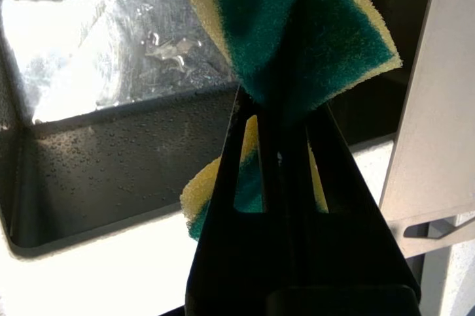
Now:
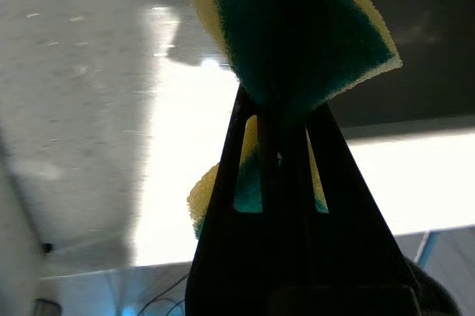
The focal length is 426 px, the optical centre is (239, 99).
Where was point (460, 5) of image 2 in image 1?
[207, 109]
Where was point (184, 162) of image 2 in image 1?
out of view
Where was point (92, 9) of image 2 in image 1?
out of view
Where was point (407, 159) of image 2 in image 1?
[141, 245]
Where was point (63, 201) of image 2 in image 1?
out of view
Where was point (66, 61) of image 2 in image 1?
out of view
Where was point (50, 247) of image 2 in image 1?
out of view
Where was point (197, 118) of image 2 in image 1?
out of view
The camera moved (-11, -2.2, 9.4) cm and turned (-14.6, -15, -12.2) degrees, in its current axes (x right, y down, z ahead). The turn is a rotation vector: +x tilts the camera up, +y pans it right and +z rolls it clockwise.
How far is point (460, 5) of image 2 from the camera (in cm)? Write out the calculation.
Same point in image 1: (207, 109)
Lens distortion: small
Corrected for the turn = (207, 109) rotated by (14.6, 15, 12.2) degrees = (331, 3)
Disparity in x = 331 - 460 = -129 px
Pixels from centre = 331 - 239 = 92 px
Depth = (focal length × move right - pixels from centre × move ahead) / disparity = (426 × (-11) - 92 × 9.4) / (-129) = (-4686 - 864.8) / (-129) = -5550.8 / (-129) = 43.0 cm
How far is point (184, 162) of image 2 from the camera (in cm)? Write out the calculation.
Same point in image 1: out of view, so can't triangulate
Depth ≈ 25.4 cm
